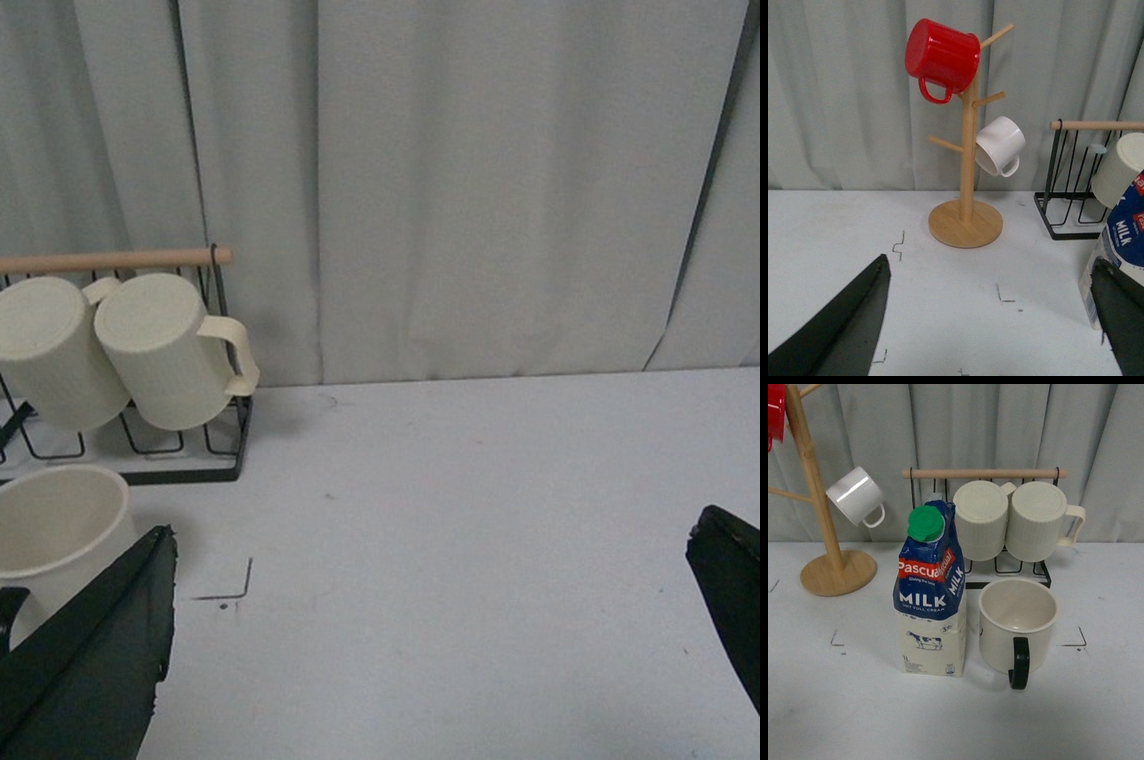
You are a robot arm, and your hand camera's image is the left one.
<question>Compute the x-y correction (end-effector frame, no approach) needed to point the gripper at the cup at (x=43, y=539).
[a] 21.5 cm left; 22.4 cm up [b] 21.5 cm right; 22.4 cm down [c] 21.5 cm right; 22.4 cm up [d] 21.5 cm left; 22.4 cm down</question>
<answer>[d] 21.5 cm left; 22.4 cm down</answer>
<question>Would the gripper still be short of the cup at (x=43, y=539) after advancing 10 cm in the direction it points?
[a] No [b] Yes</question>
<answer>[b] Yes</answer>
